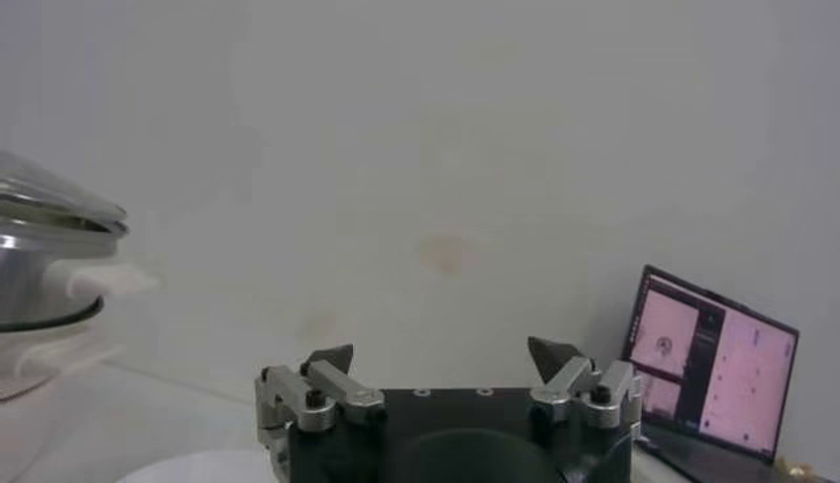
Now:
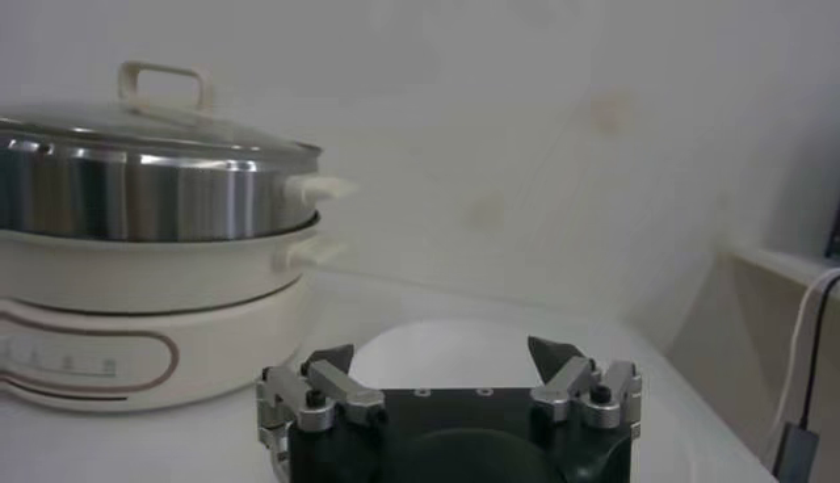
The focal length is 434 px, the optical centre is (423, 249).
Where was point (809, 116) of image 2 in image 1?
[600, 292]
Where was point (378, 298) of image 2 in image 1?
[167, 410]
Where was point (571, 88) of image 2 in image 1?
[420, 225]
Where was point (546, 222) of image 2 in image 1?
[378, 347]
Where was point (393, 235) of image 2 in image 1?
[209, 335]
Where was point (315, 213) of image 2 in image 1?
[95, 304]
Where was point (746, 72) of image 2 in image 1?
[559, 246]
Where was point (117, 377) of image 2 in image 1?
out of view
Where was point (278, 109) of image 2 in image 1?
[107, 169]
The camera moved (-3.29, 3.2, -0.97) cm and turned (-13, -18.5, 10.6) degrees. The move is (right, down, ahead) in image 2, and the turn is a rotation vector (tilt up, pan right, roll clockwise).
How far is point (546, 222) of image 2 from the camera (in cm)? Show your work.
Match in image 1: (378, 347)
Lens distortion: small
Corrected for the turn = (378, 347) rotated by (13, 18.5, -10.6) degrees = (529, 241)
Disparity in y = 241 - 222 = 19 px
Pixels from centre = 241 - 249 = -8 px
Depth = (focal length * move down - pixels from centre * move ahead) / disparity = (434 * 3.2 - (-8) * (-0.97)) / 19 = (1388.8 - 7.76) / 19 = 1381.04 / 19 = 72.7 cm
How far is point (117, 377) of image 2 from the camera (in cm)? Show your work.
Match in image 1: out of view, so can't triangulate
Estimated depth ~ 32.7 cm
